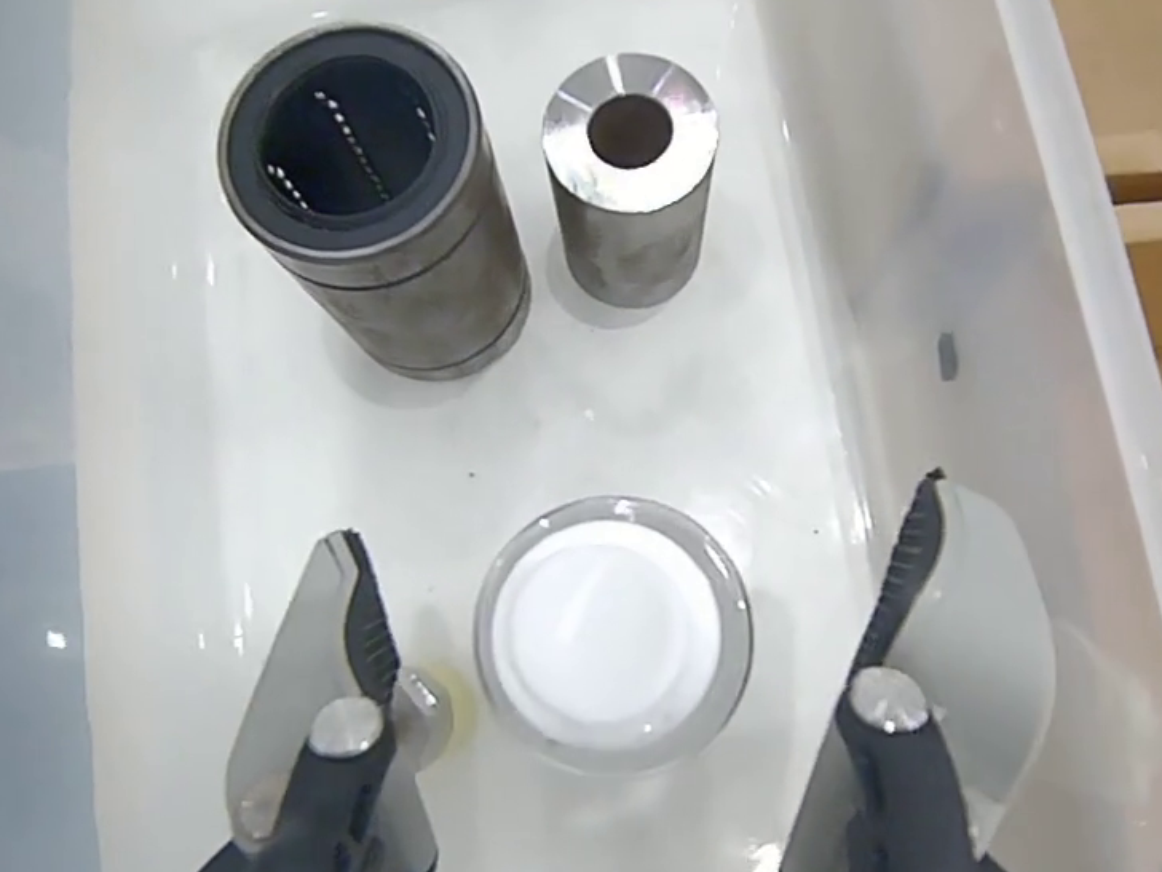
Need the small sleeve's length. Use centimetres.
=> 6.0 cm
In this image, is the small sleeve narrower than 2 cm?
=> no
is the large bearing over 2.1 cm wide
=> yes
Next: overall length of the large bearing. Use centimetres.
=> 7.7 cm
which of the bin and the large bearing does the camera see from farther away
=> the large bearing
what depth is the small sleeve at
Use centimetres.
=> 16.0 cm
